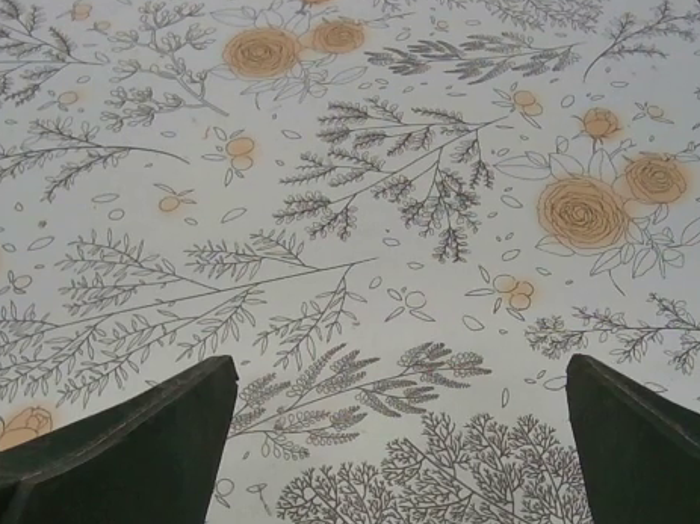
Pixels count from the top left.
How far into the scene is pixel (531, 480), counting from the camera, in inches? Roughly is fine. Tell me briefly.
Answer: The depth is 8 inches.
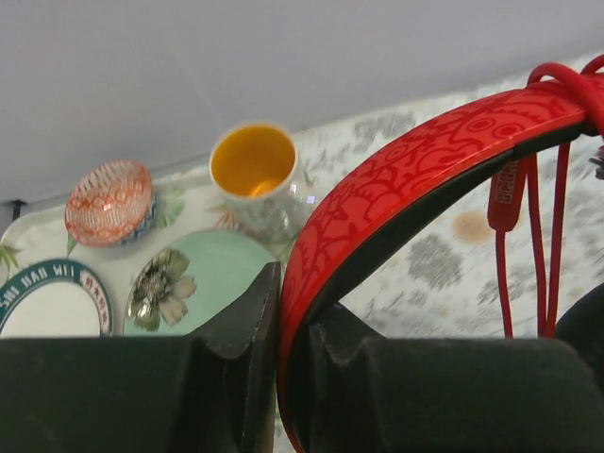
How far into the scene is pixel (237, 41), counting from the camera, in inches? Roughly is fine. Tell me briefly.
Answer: The depth is 15 inches.
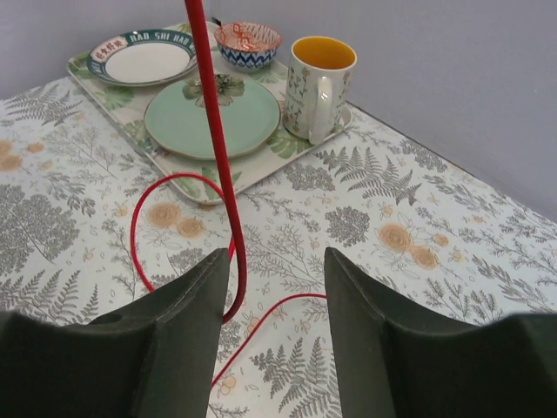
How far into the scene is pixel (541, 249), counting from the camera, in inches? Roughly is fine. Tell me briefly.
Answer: The depth is 17 inches.
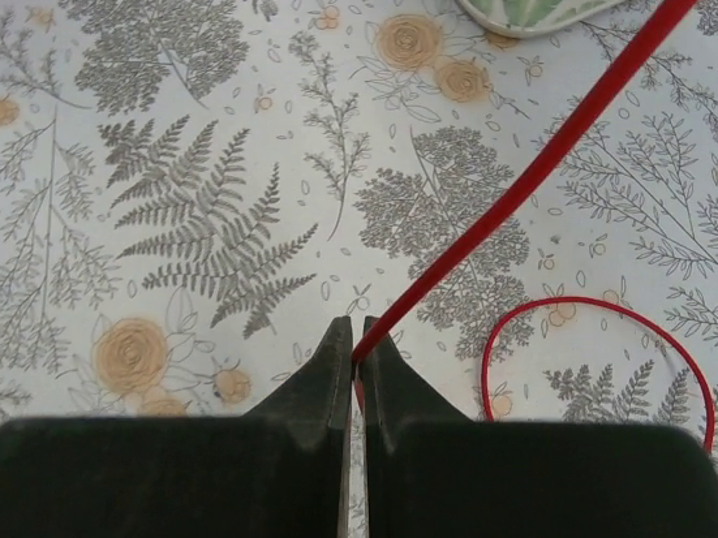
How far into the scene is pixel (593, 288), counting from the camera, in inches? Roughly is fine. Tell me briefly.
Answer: The depth is 10 inches.
